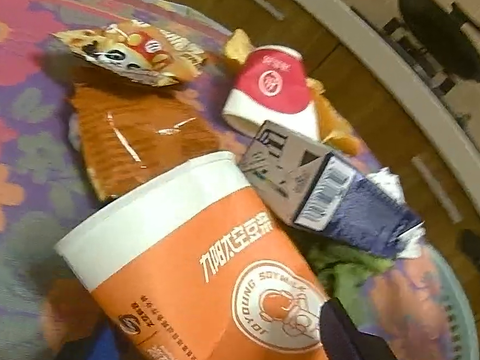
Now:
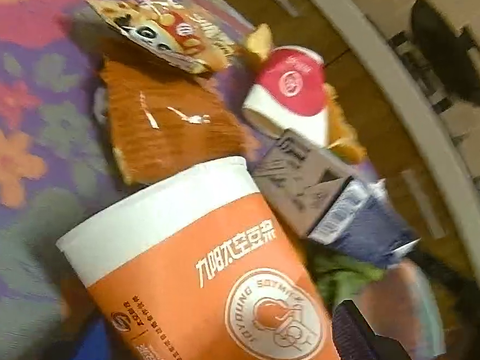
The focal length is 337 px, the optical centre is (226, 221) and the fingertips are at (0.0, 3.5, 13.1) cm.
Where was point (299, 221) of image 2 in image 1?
[284, 208]
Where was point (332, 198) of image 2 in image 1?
[313, 179]
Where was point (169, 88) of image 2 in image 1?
[137, 104]
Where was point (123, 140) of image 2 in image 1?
[95, 160]
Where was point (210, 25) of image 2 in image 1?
[179, 38]
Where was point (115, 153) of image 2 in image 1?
[89, 173]
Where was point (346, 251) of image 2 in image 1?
[342, 238]
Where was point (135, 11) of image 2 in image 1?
[101, 37]
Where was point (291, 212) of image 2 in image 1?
[276, 201]
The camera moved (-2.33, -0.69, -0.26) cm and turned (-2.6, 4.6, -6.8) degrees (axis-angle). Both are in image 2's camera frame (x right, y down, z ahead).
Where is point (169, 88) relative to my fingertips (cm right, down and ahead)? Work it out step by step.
Match in image 1: (137, 104)
Lens distortion: significant, but it mostly cancels in the depth
Corrected for the turn = (137, 104) rotated by (2.6, -4.6, 6.8) degrees = (122, 72)
Parallax in x = 122 - 169 = -47 px
Pixels from centre = 122 - 226 = -104 px
Depth = (focal length * move right - pixels from centre * move ahead) / parallax = (337 * (-2.33) - (-104) * (-0.26)) / (-47) = (-785.21 - 27.04) / (-47) = -812.25 / (-47) = 17.3 cm
Right of the camera ≈ -3.1 cm
Down from the camera ≈ -7.3 cm
From the fingertips = (right, down, depth) - fingertips = (-3.1, -7.3, 17.3) - (0.0, 3.5, 13.1) = (-3.1, -10.8, 4.2) cm
Between the fingers? no
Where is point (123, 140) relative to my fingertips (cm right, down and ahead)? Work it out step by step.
Match in image 1: (95, 160)
Lens distortion: small
Corrected for the turn = (95, 160) rotated by (2.6, -4.6, 6.8) degrees = (71, 124)
Parallax in x = 71 - 123 = -52 px
Pixels from centre = 71 - 226 = -155 px
Depth = (focal length * move right - pixels from centre * move ahead) / parallax = (337 * (-2.33) - (-155) * (-0.26)) / (-52) = (-785.21 - 40.3) / (-52) = -825.51 / (-52) = 15.9 cm
Right of the camera ≈ -5.1 cm
Down from the camera ≈ -4.0 cm
From the fingertips = (right, down, depth) - fingertips = (-5.1, -4.0, 15.9) - (0.0, 3.5, 13.1) = (-5.1, -7.5, 2.8) cm
Between the fingers? no
